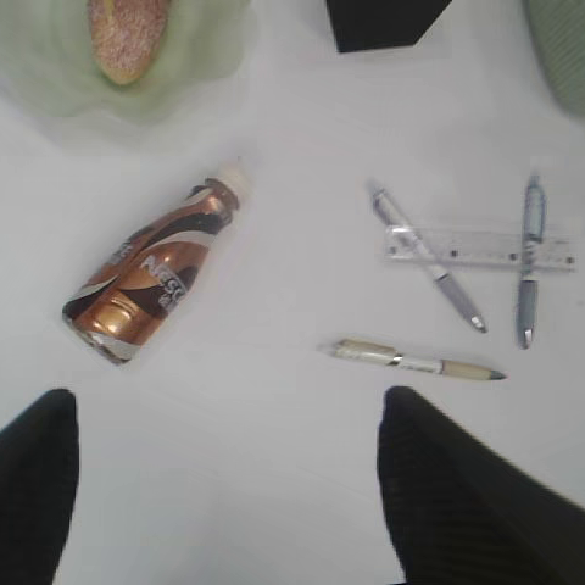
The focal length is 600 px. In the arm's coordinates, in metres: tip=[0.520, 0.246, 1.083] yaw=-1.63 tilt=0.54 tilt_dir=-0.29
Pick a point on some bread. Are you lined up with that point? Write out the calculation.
Bread: at (127, 27)
Going straight down, the gripper lands at: (164, 384)
Offset right in the image: about -0.034 m
Offset up in the image: about 0.251 m
Image right, in the arm's axes = (cos(yaw), sin(yaw)) = (cos(-1.63), sin(-1.63)) = (-0.059, -0.998)
Image up, in the arm's axes = (-sin(yaw), cos(yaw)) = (0.998, -0.059)
Move = offset right * image right + offset up * image up = -0.034 * (-0.059, -0.998) + 0.251 * (0.998, -0.059) = (0.253, 0.019) m
New position = tip + move = (0.520, 0.246) + (0.253, 0.019) = (0.773, 0.265) m
Distance to move = sqrt(0.253^2 + 0.019^2) = 0.254 m
Lined up (within 0.02 m)? 0.254 >= 0.02, so no
